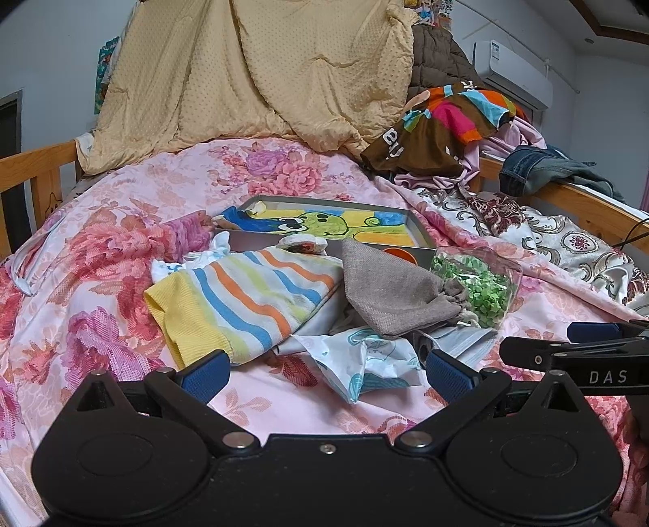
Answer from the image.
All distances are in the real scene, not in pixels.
point-to-point distance the spot at (265, 177)–the spot at (114, 330)	67.1 cm
the spot at (127, 350) z distance from camera	17.9 cm
the spot at (265, 177) distance from viewpoint	78.9 cm
which farther the spot at (418, 274) vs the spot at (438, 361)	The spot at (418, 274)
farther target (the spot at (394, 30), the spot at (334, 298))	The spot at (394, 30)
distance camera to the spot at (114, 330)	20.2 cm
distance the spot at (418, 274) to the spot at (127, 350)	25.8 cm
